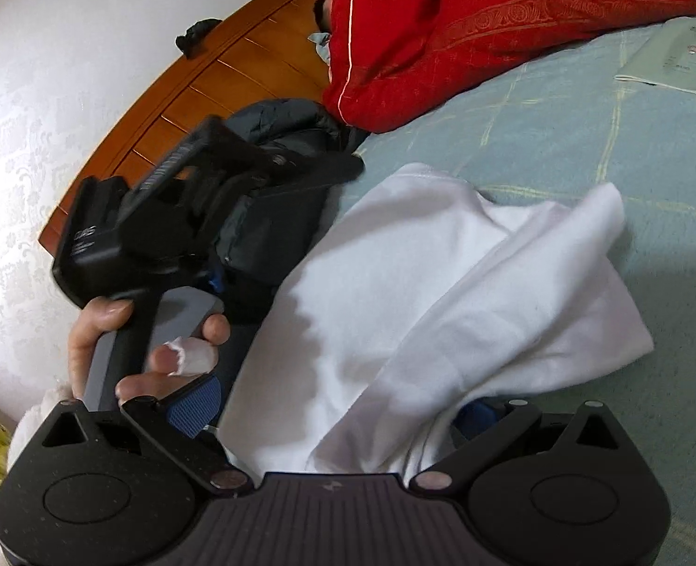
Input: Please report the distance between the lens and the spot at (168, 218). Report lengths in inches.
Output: about 6.2 in
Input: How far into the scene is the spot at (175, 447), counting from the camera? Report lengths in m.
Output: about 0.062 m
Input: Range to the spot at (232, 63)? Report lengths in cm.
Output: about 84.2 cm
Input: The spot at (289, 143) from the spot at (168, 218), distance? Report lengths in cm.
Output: about 54.0 cm
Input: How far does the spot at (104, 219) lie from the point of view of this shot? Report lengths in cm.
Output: about 16.5 cm
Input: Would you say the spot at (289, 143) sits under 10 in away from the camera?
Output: no
